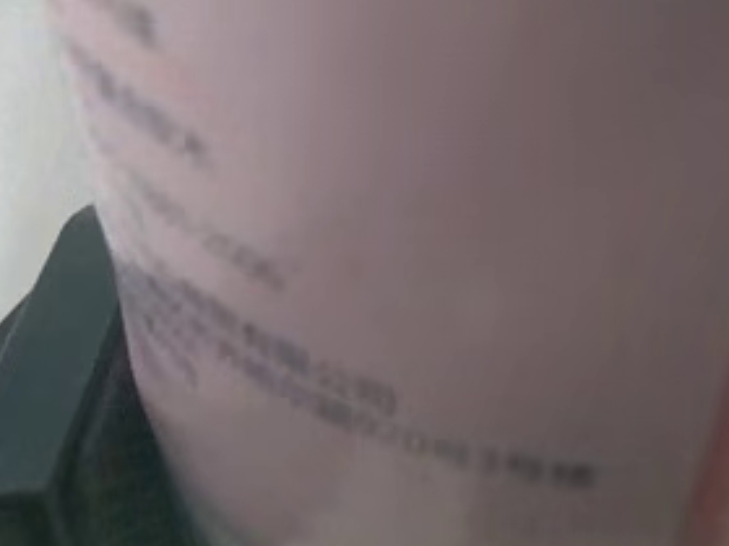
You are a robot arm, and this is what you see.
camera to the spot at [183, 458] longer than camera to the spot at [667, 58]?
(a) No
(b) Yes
b
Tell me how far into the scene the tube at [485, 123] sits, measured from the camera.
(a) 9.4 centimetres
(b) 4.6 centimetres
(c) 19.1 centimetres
b
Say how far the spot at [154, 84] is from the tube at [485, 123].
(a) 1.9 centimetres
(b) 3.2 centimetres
a
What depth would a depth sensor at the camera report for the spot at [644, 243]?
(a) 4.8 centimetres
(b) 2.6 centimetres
a
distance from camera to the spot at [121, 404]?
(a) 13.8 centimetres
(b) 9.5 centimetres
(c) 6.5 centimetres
c
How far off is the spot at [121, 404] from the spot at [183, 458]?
0.5 centimetres.
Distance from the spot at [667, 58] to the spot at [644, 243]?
1.0 centimetres.
